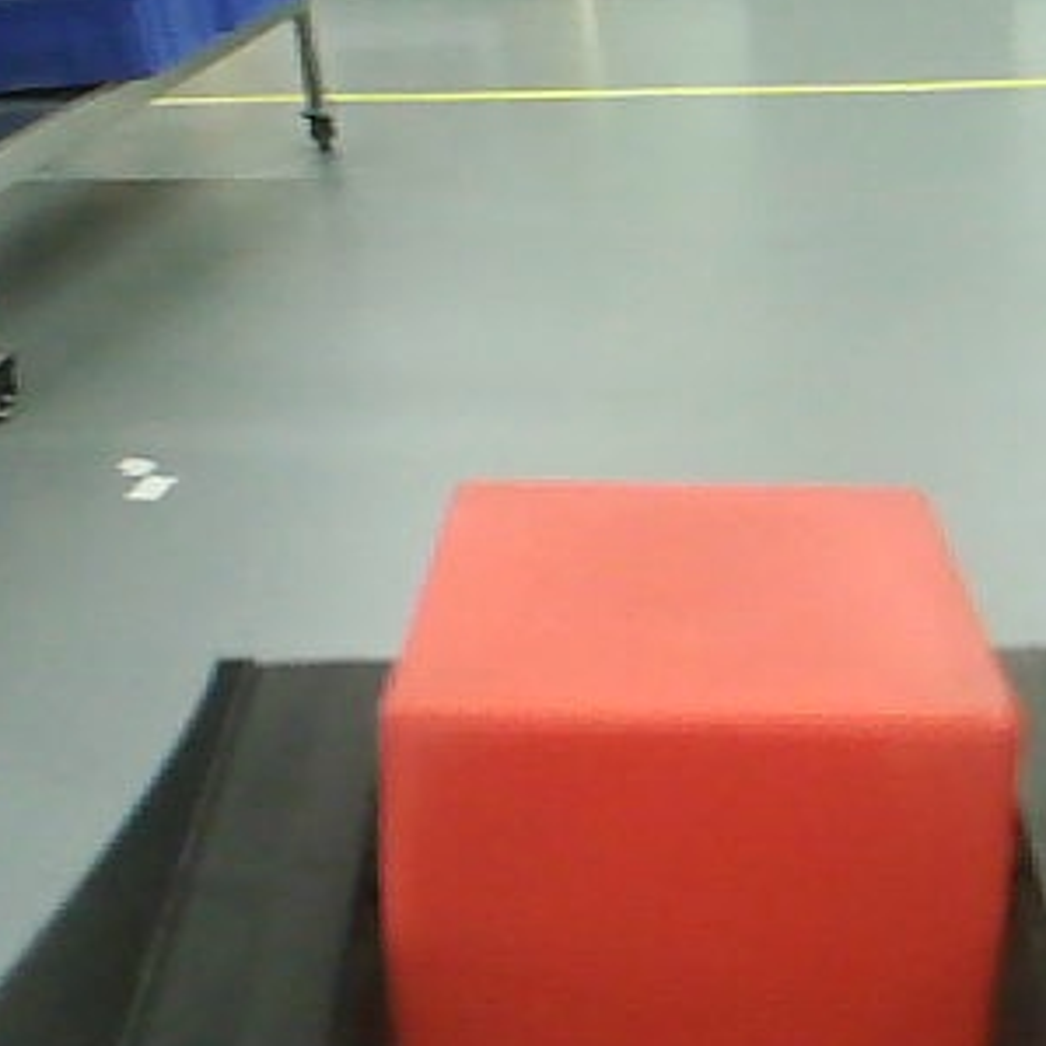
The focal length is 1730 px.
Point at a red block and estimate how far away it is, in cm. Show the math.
Pixel: (701, 729)
Opposite edges: (383, 841), (1012, 841)
Span in pixels = 1012 − 383 = 629 px
True span ≈ 3.3 cm
Depth = focal length × true span ÷ span in pixels = 1730 × 3.3 ÷ 629 = 9.1 cm
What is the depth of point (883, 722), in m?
0.090
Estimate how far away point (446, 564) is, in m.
0.101
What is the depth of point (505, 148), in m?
3.784
